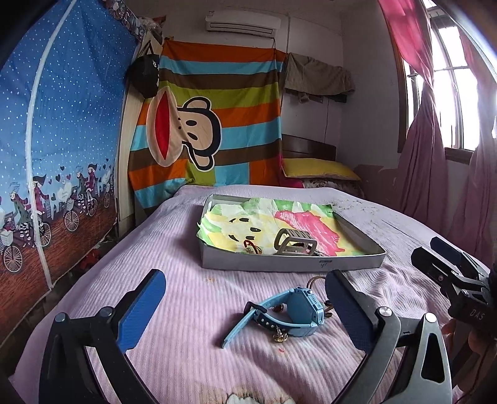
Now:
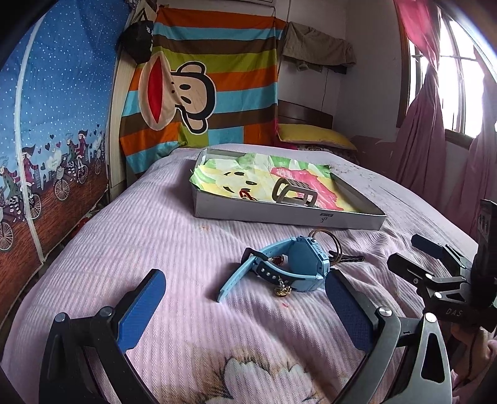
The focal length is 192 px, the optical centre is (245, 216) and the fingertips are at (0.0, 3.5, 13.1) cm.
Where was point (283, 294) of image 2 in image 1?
[280, 340]
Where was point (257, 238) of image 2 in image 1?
[260, 287]
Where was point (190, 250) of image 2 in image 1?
[198, 302]
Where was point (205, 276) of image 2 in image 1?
[212, 326]
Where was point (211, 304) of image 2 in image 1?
[216, 350]
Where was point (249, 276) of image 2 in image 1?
[250, 325]
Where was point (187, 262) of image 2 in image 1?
[196, 314]
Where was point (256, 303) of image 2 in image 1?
[255, 349]
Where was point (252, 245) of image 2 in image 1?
[255, 294]
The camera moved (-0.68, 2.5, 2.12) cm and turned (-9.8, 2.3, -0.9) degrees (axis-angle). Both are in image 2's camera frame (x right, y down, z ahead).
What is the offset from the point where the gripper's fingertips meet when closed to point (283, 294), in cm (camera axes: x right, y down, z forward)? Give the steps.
In image 1: (280, 340)
Lens distortion: too large to triangulate
Depth by eye ≈ 14.7 cm
Right of the camera ≈ 3.1 cm
Down from the camera ≈ 6.4 cm
Offset = (right, down, depth) - fingertips = (3.1, 6.4, 14.7) - (0.0, 3.5, 13.1) = (3.1, 2.9, 1.6) cm
Between the fingers? no
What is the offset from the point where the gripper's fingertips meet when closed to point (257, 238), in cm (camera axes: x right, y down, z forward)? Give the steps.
In image 1: (260, 287)
Lens distortion: too large to triangulate
Depth by eye ≈ 22.5 cm
Right of the camera = (x - centre x) × depth / focal length = (257 - 245) × 22.5 / 192 = 1.4 cm
Down from the camera = (y - centre y) × depth / focal length = (238 - 216) × 22.5 / 192 = 2.6 cm
Offset = (right, down, depth) - fingertips = (1.4, 2.6, 22.5) - (0.0, 3.5, 13.1) = (1.4, -0.9, 9.4) cm
Between the fingers? no
